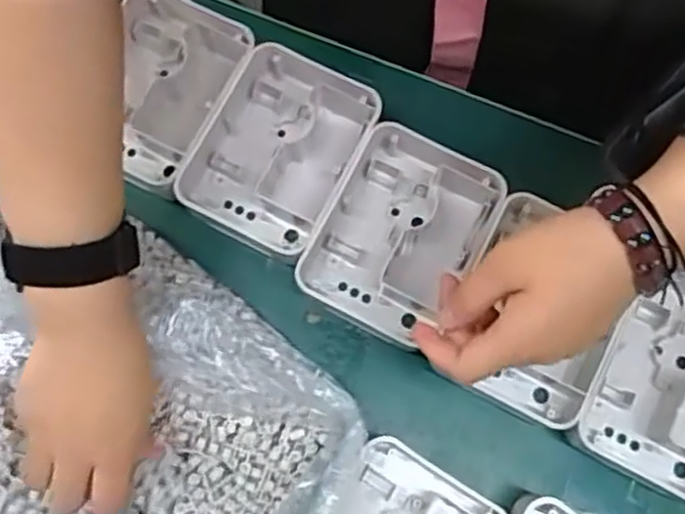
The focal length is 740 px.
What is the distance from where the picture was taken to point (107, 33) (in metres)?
0.34

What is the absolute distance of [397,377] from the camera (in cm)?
49.3

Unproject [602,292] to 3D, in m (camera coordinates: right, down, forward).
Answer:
(0.118, 0.016, 0.334)

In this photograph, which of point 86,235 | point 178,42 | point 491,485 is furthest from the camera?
point 178,42

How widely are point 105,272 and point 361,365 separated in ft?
0.62

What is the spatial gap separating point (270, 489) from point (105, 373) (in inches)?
5.08

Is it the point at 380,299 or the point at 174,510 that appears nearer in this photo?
the point at 174,510

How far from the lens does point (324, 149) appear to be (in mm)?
519

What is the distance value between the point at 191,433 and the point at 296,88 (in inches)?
9.90

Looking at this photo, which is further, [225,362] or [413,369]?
[413,369]

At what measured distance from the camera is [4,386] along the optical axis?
0.44 meters

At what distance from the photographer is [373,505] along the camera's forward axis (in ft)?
1.51

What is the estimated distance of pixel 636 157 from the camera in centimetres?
36.5

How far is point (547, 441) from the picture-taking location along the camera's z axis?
0.47 m

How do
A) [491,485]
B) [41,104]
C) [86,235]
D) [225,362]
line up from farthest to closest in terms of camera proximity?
[491,485], [225,362], [86,235], [41,104]

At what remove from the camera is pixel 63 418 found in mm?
393

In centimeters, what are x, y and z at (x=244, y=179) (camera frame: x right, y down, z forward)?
(-6.8, -5.4, 51.4)

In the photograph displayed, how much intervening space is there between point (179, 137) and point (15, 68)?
0.22m

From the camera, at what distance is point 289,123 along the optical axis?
1.718 ft

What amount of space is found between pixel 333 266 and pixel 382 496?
152mm

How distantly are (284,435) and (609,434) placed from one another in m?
0.21

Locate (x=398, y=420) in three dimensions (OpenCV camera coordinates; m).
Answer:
(0.037, 0.108, 0.484)

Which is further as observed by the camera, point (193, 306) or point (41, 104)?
point (193, 306)
